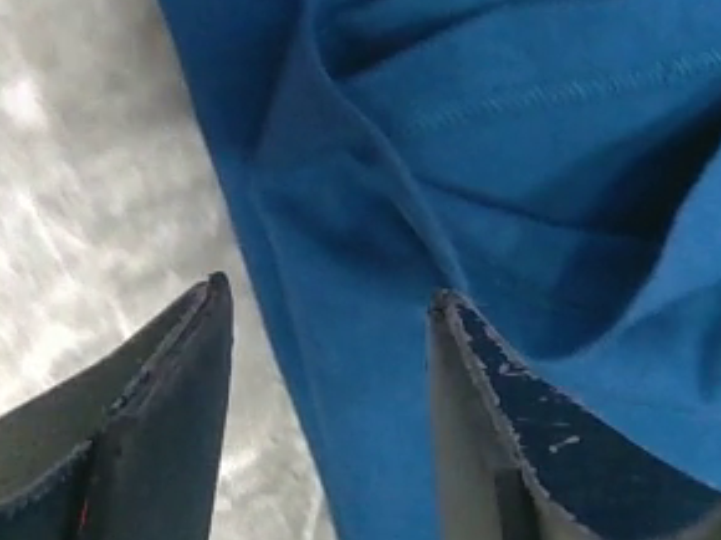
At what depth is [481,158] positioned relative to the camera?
20.3 centimetres

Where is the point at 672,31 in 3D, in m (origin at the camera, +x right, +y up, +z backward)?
(0.067, 0.051, -0.205)

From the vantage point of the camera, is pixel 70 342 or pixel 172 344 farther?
pixel 70 342

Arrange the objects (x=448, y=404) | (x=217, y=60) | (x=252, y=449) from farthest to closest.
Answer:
(x=252, y=449), (x=217, y=60), (x=448, y=404)

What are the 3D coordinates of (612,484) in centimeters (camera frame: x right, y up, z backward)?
(2.0, -1.7, -7.8)

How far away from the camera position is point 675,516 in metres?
0.069

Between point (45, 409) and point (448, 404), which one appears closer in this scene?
point (45, 409)

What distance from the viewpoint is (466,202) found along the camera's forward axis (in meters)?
0.206

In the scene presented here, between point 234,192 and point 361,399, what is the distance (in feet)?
0.178

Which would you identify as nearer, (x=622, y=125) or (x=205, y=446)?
(x=205, y=446)

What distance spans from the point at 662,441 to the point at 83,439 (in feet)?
0.655

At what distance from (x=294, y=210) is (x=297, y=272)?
0.013 metres

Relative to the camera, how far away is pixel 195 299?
13.7 cm

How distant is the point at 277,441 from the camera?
0.234 metres

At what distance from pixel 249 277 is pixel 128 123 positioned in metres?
0.040

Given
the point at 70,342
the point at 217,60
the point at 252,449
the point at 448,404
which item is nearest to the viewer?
the point at 448,404

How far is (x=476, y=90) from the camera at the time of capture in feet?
0.636

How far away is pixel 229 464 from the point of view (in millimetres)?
231

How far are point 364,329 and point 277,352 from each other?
1.9 cm

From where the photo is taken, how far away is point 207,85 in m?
0.178

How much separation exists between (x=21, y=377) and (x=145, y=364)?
9.9cm

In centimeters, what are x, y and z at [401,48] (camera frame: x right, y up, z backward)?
(0.8, 4.3, -18.5)

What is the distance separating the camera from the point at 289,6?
17.5 cm
